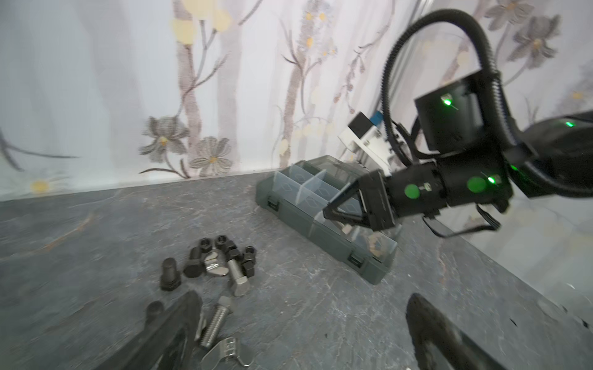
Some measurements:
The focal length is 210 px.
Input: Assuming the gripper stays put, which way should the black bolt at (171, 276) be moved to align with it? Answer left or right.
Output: right
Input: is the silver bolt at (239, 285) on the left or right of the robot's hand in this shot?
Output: left
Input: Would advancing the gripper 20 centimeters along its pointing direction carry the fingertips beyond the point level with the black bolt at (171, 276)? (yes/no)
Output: yes
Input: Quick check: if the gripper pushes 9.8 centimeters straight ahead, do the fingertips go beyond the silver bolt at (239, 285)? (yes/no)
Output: no
